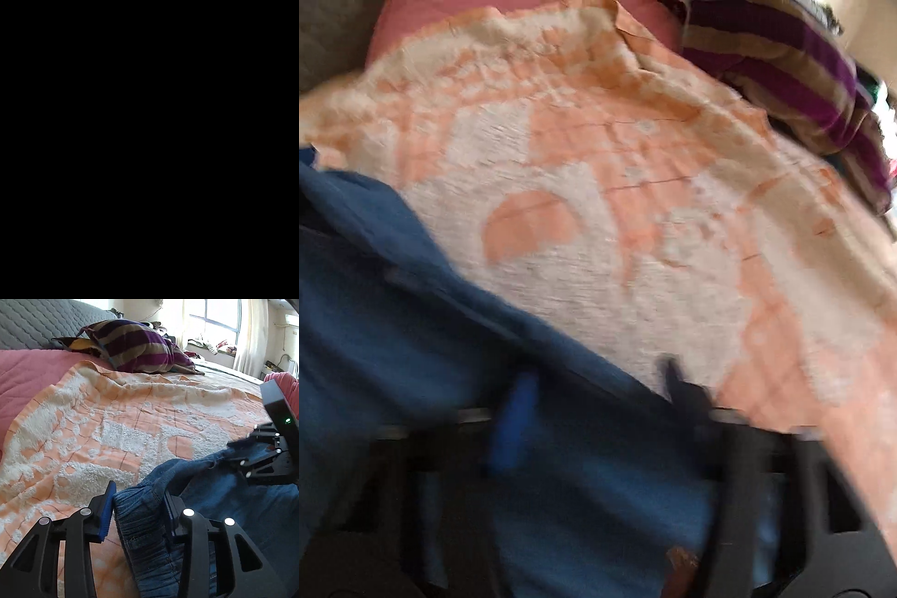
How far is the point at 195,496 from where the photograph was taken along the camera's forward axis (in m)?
0.139

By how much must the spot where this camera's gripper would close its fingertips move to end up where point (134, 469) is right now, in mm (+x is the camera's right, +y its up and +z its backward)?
(-8, 8, -64)

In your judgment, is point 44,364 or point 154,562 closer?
point 154,562

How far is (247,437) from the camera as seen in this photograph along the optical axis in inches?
7.83

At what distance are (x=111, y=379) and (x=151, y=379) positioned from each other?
0.126 metres

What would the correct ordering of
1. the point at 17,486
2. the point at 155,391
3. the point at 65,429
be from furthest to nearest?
1. the point at 155,391
2. the point at 65,429
3. the point at 17,486

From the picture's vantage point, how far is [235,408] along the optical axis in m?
0.395

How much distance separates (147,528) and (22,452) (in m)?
0.213

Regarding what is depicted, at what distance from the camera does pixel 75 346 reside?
39.2cm

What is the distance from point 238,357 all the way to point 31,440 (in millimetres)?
3115

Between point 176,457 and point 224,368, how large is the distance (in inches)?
53.29

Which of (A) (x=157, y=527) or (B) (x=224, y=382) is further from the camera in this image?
(B) (x=224, y=382)

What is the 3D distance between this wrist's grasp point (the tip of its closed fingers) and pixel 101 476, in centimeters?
6.8

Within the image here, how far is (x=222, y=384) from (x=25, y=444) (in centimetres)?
79.6

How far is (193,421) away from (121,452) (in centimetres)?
18.5

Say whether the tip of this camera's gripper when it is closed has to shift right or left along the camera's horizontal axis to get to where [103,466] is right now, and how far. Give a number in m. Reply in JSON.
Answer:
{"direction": "left", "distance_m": 0.051}

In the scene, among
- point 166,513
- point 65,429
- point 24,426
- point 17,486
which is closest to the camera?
point 166,513

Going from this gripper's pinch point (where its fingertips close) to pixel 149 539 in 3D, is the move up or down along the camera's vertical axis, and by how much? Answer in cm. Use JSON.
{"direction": "down", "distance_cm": 3.8}

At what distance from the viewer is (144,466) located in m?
0.201

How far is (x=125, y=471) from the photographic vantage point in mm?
189

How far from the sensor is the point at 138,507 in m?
0.107

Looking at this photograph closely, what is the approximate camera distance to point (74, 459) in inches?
7.41

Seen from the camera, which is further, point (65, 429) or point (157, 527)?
point (65, 429)

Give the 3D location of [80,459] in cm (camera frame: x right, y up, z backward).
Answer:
(-10.0, -1.7, -19.0)

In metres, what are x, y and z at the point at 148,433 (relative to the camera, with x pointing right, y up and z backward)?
(-0.002, 0.027, -0.257)

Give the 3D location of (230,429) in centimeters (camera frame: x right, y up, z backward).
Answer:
(19.8, 4.6, -30.2)

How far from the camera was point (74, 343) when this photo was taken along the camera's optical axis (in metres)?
0.389
